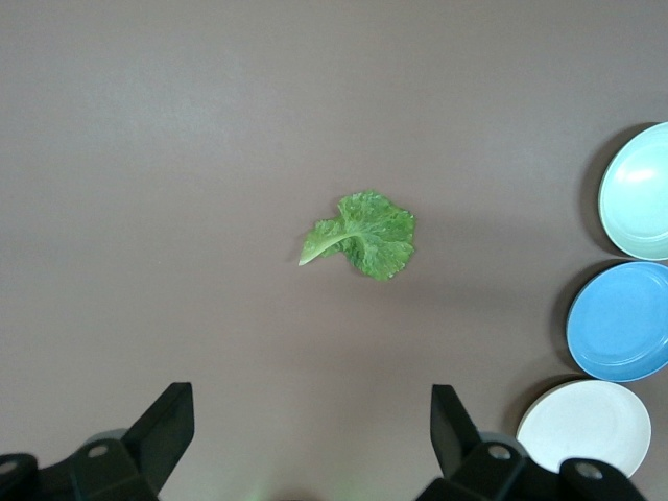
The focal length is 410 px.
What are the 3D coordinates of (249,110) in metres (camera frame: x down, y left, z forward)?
(-0.197, 0.119, 0.547)

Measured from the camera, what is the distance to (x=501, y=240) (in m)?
0.60

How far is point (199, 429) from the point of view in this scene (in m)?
0.65

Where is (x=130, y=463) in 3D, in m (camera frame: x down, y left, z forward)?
(0.055, 0.054, 0.106)

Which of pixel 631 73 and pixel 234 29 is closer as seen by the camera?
pixel 234 29

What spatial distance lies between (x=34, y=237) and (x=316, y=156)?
418mm

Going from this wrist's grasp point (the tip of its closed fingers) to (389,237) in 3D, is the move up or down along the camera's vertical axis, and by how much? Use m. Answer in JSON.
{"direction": "up", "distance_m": 0.088}

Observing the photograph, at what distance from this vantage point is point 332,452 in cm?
67.3

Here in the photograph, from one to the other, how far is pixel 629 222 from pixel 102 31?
2.554ft

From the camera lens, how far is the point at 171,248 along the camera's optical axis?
1.916 ft

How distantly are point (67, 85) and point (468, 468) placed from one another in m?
0.64

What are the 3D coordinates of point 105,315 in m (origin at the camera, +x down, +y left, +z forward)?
(0.091, 0.347, 0.602)

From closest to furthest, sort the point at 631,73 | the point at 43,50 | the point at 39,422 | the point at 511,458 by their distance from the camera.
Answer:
the point at 511,458, the point at 43,50, the point at 631,73, the point at 39,422

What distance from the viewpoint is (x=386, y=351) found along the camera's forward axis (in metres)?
0.64

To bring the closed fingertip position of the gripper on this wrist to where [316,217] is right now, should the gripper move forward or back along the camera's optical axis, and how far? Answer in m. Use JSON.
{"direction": "forward", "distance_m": 0.421}

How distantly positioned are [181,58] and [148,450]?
54.0cm

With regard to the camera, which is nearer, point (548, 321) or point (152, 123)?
point (152, 123)

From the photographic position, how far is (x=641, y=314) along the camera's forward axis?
635 millimetres

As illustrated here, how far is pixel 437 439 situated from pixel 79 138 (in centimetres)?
60.1

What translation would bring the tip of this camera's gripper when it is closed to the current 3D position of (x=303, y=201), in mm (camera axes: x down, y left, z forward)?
(-138, 38, 414)

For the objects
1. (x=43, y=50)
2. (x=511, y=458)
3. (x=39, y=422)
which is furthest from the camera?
(x=39, y=422)

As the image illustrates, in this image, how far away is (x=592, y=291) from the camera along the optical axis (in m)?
0.62

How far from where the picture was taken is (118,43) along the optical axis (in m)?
0.52

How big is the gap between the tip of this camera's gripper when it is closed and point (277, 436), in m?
0.56

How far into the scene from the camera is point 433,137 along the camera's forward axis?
1.861 feet

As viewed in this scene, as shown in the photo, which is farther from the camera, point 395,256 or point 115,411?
point 115,411

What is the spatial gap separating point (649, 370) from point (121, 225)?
844 millimetres
